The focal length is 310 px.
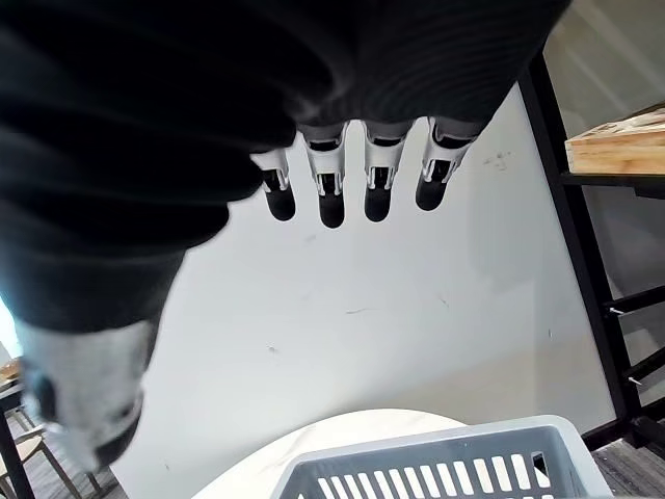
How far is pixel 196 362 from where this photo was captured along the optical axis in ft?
2.16

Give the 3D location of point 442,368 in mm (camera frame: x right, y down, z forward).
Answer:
(255, 231, 678)

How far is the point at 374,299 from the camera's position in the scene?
64.8 centimetres

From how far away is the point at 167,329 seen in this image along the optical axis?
644mm

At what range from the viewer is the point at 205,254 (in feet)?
2.04

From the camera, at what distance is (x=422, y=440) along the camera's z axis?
0.870 ft

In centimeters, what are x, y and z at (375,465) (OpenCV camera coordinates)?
(4.6, 18.0, 27.8)

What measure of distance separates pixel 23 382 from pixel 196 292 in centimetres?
58.3

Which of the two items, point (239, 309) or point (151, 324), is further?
point (239, 309)

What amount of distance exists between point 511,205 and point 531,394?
42.3 centimetres

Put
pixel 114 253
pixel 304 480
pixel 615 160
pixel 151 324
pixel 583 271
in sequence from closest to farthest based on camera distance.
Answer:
pixel 114 253 < pixel 151 324 < pixel 304 480 < pixel 615 160 < pixel 583 271

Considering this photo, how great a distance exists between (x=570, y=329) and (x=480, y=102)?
799 millimetres

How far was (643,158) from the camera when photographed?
1.297 ft

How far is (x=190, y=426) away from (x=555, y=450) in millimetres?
681

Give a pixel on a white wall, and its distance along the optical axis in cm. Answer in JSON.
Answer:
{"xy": [416, 312], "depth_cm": 65.5}

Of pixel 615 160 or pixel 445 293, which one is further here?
pixel 445 293

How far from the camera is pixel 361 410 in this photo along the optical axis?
2.255 feet

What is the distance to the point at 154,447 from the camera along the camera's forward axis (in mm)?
686
